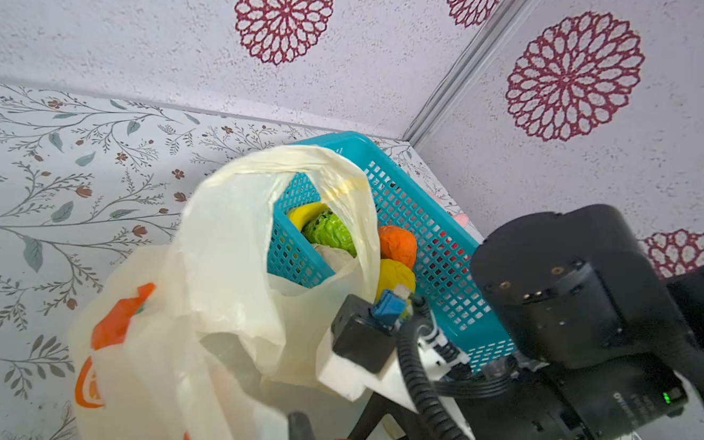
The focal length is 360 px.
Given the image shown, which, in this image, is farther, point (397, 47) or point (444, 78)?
point (444, 78)

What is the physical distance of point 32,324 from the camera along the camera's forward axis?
24.7 cm

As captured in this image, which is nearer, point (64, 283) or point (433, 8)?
point (64, 283)

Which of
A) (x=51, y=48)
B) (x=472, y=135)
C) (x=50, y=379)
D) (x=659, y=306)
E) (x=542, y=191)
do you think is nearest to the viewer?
(x=659, y=306)

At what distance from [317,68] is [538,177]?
0.49 meters

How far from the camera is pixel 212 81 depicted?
575 millimetres

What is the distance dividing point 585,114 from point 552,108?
56 mm

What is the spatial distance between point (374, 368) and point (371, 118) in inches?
28.85

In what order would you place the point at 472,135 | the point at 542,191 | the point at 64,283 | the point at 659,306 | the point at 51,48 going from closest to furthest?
1. the point at 659,306
2. the point at 64,283
3. the point at 51,48
4. the point at 542,191
5. the point at 472,135

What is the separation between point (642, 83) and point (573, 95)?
9.3 cm

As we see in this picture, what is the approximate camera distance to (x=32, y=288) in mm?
263

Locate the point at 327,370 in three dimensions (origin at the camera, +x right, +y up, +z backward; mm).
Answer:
(-15, -78, -196)

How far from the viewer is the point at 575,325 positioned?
7.04 inches

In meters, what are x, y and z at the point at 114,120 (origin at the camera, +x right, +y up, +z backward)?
(-0.322, 0.127, -0.435)

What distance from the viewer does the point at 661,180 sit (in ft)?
2.19

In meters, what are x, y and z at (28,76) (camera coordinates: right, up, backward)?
(-0.434, 0.182, -0.413)

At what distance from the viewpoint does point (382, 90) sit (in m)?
0.81

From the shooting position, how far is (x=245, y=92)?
627mm

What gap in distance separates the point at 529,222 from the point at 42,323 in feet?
1.19

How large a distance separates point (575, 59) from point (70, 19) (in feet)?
2.73

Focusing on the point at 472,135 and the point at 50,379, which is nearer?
the point at 50,379

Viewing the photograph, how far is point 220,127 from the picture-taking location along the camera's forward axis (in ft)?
1.82

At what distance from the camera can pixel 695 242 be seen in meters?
0.64
